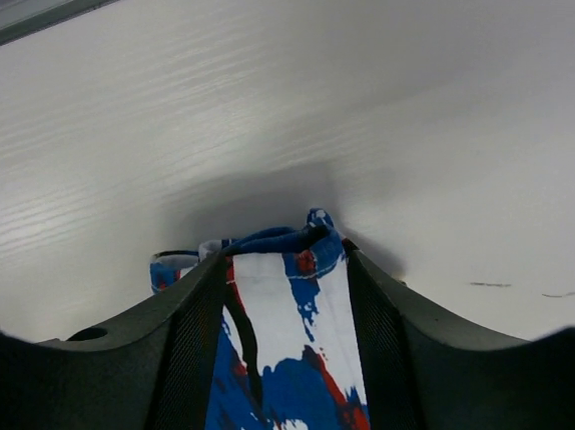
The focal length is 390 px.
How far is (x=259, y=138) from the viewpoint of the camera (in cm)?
20.4

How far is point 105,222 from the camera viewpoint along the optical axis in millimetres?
232

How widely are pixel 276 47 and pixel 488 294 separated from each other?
0.185m

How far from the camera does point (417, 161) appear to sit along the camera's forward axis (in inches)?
7.97

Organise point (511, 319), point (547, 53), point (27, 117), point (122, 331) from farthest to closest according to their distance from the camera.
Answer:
point (511, 319) > point (27, 117) > point (547, 53) > point (122, 331)

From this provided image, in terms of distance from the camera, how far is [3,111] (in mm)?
209

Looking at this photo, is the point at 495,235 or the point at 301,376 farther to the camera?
the point at 301,376

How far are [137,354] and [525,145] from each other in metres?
0.203

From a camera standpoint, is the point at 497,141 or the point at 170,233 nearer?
the point at 497,141

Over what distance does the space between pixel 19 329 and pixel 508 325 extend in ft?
1.066

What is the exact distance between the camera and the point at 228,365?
24.3cm

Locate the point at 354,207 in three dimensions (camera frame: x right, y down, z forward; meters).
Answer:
(0.037, -0.004, 0.216)

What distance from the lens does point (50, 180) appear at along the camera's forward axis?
0.223 m

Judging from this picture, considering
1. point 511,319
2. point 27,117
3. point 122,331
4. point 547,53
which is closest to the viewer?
point 122,331

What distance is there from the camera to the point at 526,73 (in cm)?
18.2

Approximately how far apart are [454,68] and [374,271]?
11.7 cm

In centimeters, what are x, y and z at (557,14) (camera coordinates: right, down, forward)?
(12.0, -8.9, 17.1)

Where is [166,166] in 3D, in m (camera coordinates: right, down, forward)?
(-0.065, -0.026, 0.215)

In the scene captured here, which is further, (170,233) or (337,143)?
(170,233)

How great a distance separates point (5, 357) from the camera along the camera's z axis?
3.9cm

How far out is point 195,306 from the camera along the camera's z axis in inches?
3.94

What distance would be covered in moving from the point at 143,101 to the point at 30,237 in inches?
4.59
